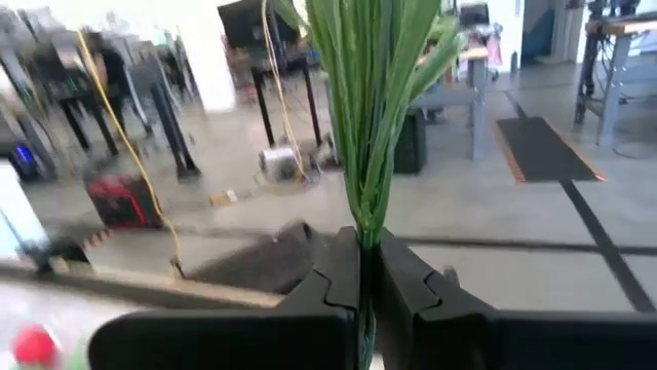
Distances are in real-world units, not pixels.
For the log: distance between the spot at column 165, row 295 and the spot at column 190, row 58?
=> It's about 16.6 ft.
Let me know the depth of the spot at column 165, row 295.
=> It's 1.4 ft away.
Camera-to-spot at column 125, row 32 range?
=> It's about 14.1 ft away.
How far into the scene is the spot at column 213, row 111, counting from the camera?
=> Looks like 17.5 ft.
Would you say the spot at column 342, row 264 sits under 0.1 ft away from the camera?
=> no
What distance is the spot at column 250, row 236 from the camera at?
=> About 7.3 ft.
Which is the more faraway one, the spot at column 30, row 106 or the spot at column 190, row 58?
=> The spot at column 190, row 58, it's more distant.
